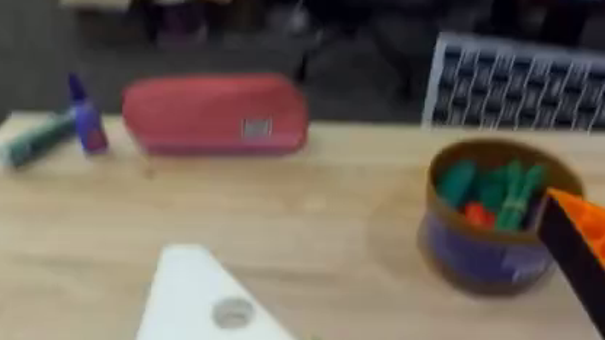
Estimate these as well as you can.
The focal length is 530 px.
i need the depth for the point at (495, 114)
171.6 centimetres
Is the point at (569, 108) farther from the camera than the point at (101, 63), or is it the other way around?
The point at (101, 63)
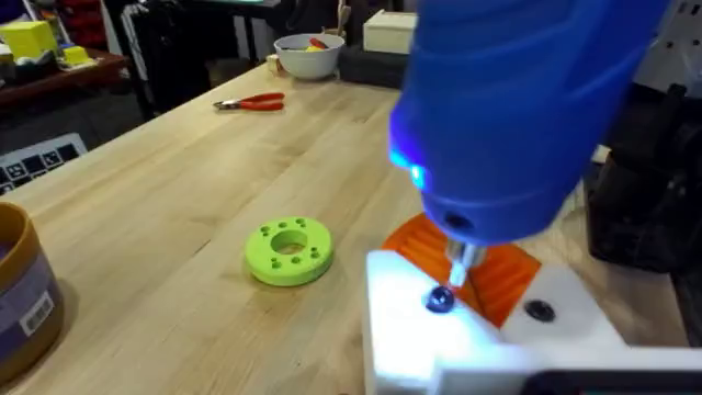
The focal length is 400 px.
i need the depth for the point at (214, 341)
33.7 centimetres
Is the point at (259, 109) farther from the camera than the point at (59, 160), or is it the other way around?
The point at (59, 160)
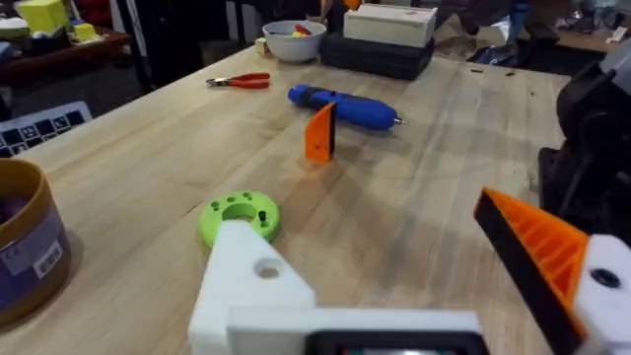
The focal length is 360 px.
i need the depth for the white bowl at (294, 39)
80.7 centimetres
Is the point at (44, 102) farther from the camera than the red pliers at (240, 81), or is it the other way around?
The point at (44, 102)
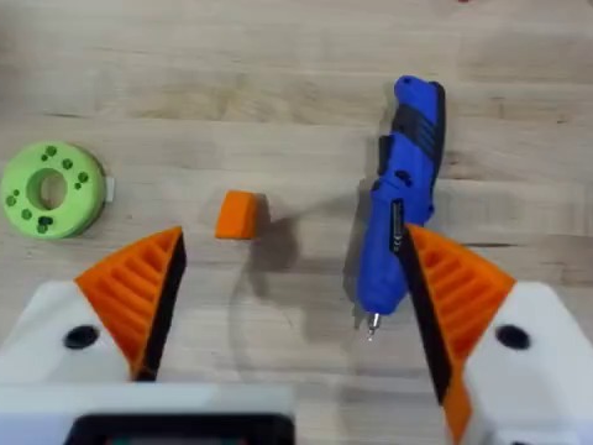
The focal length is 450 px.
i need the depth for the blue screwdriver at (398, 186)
37.7 centimetres
